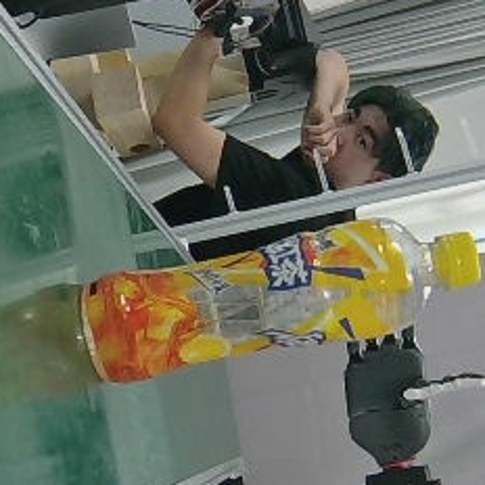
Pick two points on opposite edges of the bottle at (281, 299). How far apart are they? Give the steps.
Real size: about 6.2 cm
Edge pixels: (272, 243), (290, 346)
Size in pixels = sqrt((290 - 272)^2 + (346 - 243)^2) = 105 px
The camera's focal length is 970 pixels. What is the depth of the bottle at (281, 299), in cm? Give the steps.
Distance from the camera = focal length * real size / size in pixels = 970 * 6.2 / 105 = 57.3 cm
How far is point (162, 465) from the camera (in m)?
0.743
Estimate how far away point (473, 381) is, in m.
1.256
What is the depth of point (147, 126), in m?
1.980
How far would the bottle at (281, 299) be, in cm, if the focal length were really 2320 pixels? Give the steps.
Distance from the camera = focal length * real size / size in pixels = 2320 * 6.2 / 105 = 137.0 cm
